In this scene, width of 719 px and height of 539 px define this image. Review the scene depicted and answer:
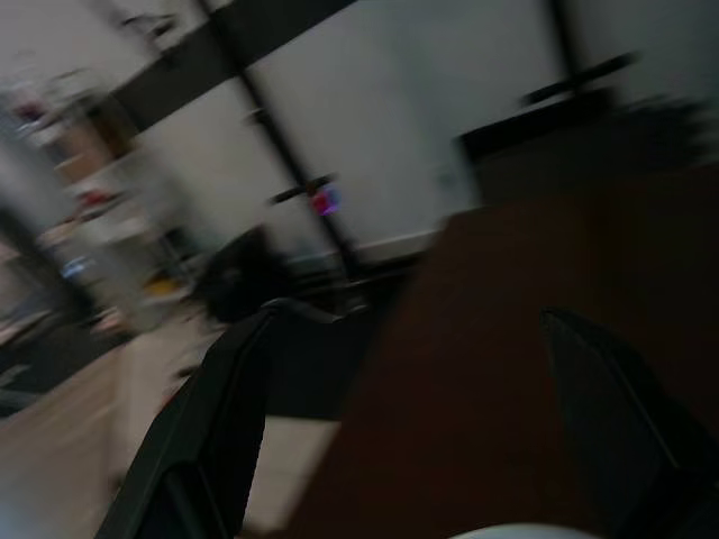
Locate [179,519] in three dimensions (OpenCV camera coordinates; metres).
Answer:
(-0.026, 0.037, 0.064)

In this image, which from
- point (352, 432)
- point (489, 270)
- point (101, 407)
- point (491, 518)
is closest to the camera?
point (491, 518)

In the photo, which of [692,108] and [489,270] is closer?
[489,270]

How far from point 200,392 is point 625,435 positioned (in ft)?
0.23

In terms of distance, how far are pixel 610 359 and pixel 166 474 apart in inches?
3.00

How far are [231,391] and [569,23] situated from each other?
1125 millimetres

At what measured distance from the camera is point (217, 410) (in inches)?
2.89

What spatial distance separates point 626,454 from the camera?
0.246 ft

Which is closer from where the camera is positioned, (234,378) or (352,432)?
(234,378)

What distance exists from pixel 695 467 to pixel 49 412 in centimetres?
74.9

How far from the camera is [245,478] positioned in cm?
8.4

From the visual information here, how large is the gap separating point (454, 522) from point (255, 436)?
0.666 ft

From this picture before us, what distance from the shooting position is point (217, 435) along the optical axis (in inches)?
2.78

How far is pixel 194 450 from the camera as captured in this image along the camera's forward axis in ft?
0.22

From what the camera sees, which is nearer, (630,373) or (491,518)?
(630,373)

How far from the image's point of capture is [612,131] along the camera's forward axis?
3.294 ft

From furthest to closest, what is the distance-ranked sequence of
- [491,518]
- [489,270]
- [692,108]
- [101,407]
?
[692,108] → [101,407] → [489,270] → [491,518]

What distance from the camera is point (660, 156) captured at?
0.95 metres

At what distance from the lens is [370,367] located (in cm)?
39.2

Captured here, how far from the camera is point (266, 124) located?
130.5 cm

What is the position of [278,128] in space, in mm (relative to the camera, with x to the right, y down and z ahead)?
(-241, -387, 1323)

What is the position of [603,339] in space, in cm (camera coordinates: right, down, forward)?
(4.7, 1.5, 8.7)
